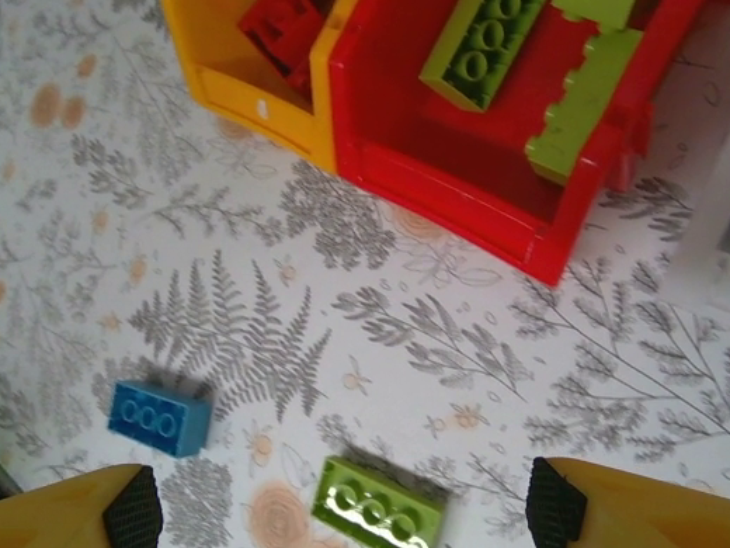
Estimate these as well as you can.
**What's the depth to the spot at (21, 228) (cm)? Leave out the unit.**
44.1

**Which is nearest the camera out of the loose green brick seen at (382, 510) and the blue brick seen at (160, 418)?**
loose green brick

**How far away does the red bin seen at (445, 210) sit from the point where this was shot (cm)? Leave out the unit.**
24.5

